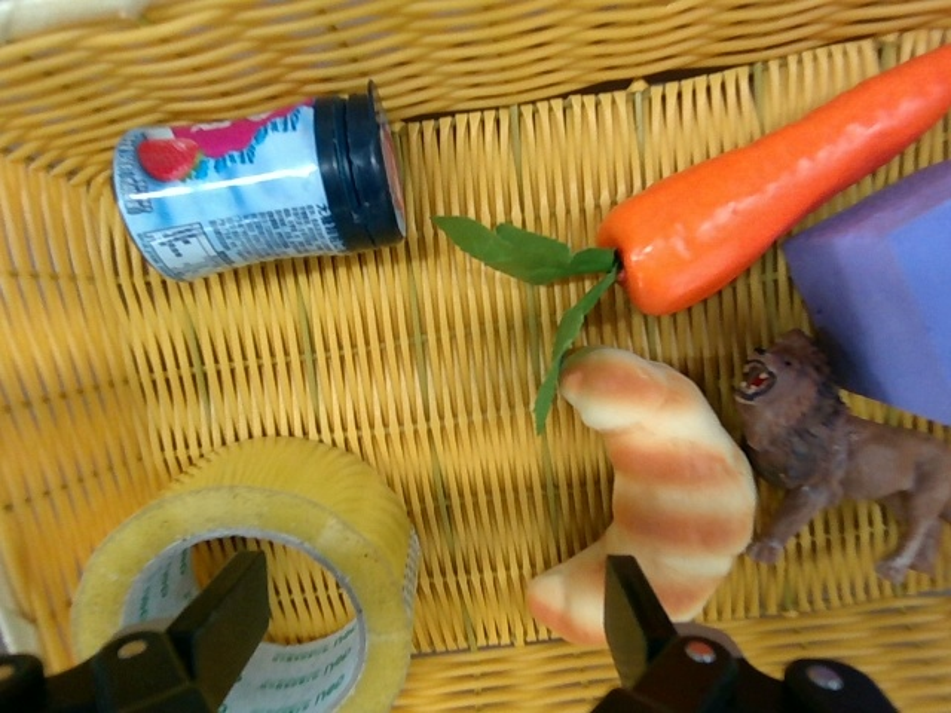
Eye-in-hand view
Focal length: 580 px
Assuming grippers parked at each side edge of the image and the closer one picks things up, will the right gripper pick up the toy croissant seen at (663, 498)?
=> Yes.
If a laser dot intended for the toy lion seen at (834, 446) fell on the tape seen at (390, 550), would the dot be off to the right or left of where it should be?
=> Left.
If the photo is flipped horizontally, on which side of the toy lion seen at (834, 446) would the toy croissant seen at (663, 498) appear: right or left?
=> Right.
